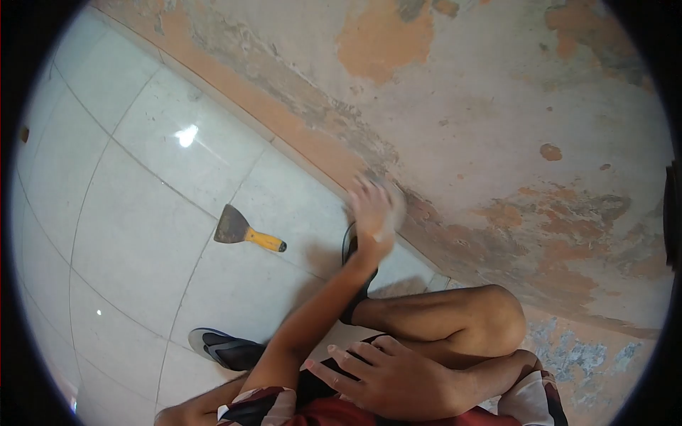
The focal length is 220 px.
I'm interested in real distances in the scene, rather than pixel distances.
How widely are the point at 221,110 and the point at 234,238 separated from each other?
311 millimetres

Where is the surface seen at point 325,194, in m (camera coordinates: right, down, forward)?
(-0.056, -0.057, 0.578)

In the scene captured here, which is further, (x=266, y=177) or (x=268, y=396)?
(x=266, y=177)

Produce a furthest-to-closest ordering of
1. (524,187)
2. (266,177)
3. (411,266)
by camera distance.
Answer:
(411,266), (266,177), (524,187)

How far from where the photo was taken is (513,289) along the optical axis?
1.357ft

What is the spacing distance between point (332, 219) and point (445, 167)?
1.346ft

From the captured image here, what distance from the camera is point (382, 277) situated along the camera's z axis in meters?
0.709

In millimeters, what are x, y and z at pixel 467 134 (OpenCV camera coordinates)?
(105, -72, 161)

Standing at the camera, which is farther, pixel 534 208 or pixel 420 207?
pixel 420 207

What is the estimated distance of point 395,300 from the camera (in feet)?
1.584

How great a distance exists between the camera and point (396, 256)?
0.727 metres

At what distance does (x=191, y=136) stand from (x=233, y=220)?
230mm

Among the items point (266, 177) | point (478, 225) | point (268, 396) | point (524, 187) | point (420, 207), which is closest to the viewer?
point (524, 187)

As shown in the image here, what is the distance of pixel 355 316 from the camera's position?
1.767 feet

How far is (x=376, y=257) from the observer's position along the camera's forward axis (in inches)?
16.80

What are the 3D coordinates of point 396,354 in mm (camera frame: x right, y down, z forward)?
(57, 159, 210)

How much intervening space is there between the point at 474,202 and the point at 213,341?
651 millimetres

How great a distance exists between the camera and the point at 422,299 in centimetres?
41.8

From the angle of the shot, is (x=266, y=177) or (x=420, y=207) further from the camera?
(x=266, y=177)

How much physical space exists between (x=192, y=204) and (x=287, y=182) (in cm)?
24.6

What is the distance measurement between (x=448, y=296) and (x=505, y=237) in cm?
16.9

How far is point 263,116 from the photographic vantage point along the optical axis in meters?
0.363

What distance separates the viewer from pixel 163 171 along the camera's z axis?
1.207ft
